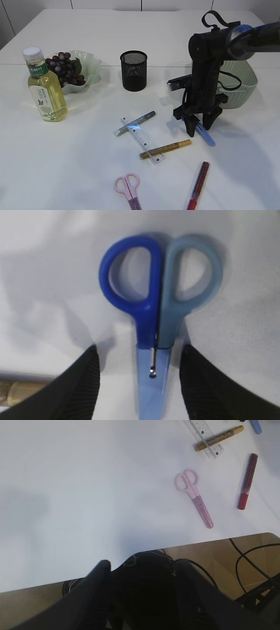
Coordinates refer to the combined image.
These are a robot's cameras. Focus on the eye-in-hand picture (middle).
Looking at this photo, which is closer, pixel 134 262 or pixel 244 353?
pixel 134 262

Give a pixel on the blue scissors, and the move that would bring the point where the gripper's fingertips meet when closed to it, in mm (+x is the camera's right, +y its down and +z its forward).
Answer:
(158, 328), offset (10, -15, -16)

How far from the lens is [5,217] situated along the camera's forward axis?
0.282ft

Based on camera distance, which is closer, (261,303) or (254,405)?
(254,405)

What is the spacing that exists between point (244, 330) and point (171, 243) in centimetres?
6.0

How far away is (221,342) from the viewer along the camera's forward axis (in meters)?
0.115

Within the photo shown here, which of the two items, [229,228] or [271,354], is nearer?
[229,228]

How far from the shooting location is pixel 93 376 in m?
0.104

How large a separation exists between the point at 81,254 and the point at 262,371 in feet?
0.383

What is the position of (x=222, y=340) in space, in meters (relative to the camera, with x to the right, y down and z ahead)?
(0.043, 0.018, 0.114)

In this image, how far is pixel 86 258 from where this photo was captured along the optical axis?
9.4cm

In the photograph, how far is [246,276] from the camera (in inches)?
3.82

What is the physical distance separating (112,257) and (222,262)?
4.7cm

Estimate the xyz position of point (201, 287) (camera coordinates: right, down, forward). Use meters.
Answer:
(0.028, -0.009, 0.099)

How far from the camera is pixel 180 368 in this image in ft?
0.392

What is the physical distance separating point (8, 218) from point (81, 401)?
7.9cm

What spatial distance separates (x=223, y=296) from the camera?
10.2 centimetres

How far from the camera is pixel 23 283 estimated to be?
0.327 feet
